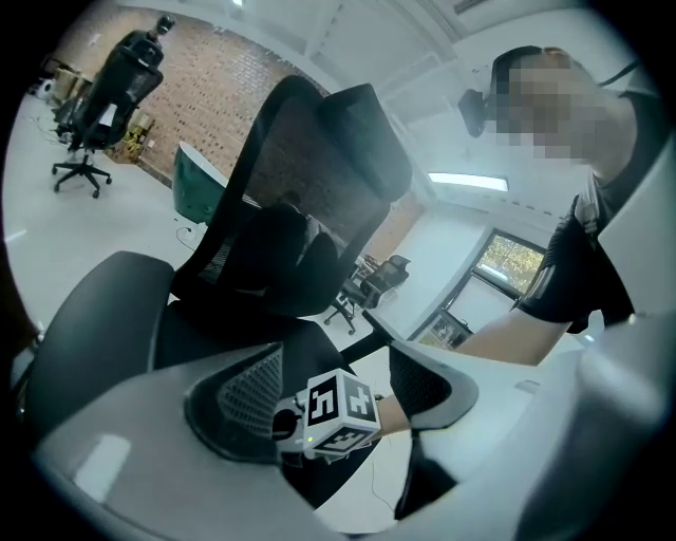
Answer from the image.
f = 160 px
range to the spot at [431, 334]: 92.7 in
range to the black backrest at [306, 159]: 12.7 in
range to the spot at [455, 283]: 89.7 in
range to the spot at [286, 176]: 12.5 in
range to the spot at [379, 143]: 14.7 in
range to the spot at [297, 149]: 11.8 in
